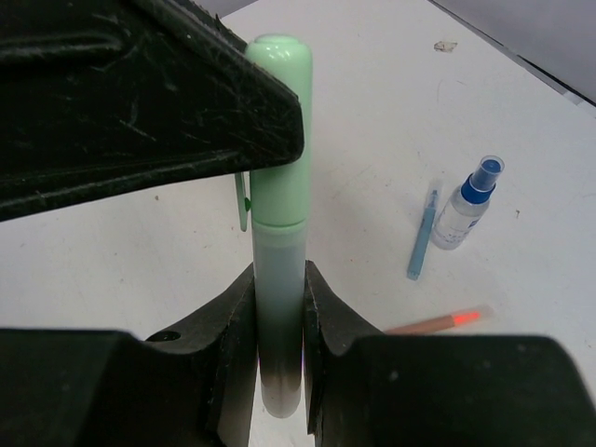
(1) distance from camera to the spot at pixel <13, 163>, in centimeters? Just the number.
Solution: 6.3
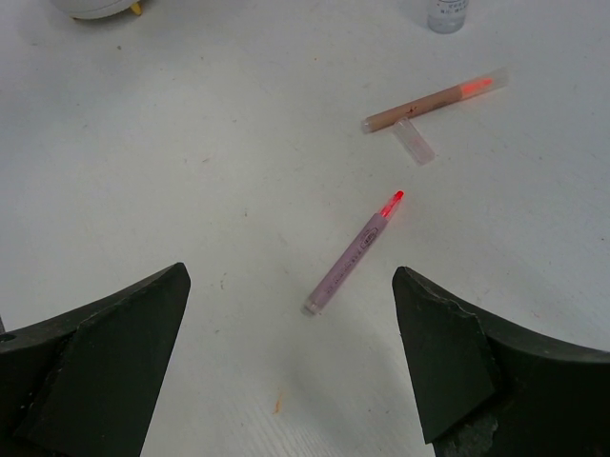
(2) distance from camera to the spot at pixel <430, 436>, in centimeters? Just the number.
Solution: 11.0
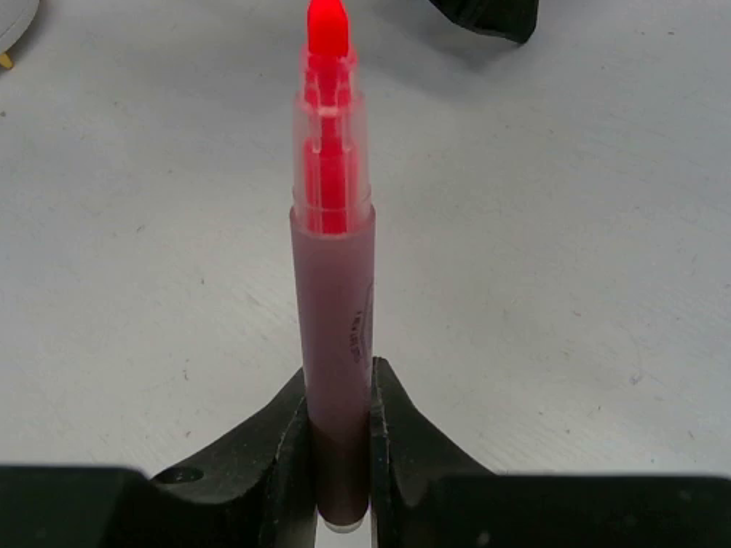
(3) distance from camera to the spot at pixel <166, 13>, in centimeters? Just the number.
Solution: 47.4
